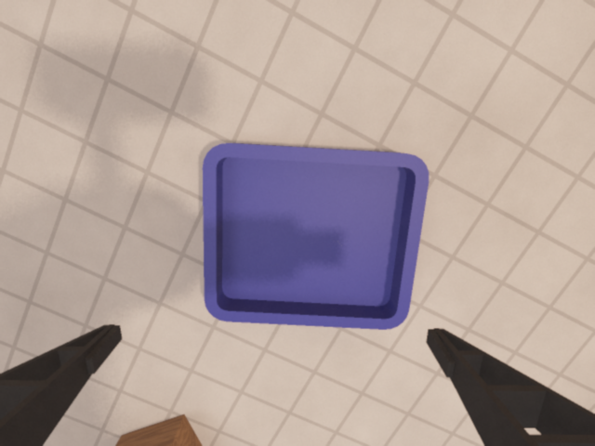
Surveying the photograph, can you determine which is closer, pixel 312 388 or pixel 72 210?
pixel 72 210

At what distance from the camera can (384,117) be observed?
20.0 cm

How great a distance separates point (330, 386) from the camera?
24.6 centimetres

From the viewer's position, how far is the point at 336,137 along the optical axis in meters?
0.202

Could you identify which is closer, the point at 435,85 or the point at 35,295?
the point at 435,85

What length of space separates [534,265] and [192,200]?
230 mm

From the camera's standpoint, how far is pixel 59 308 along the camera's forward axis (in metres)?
0.230

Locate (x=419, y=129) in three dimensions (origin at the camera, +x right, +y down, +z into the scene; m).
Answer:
(0.074, -0.057, 0.201)

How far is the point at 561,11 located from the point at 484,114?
0.066 meters

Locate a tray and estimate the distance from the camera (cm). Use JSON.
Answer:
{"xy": [311, 234], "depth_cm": 21.4}

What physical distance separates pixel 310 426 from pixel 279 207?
0.173m

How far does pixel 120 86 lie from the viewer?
0.642ft

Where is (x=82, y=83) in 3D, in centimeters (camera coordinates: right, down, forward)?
(-12.7, -8.2, 19.5)

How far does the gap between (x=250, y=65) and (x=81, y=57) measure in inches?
3.85

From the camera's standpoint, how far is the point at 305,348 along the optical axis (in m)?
0.238

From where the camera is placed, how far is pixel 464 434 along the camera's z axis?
0.256 metres

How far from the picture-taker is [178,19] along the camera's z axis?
18.7cm
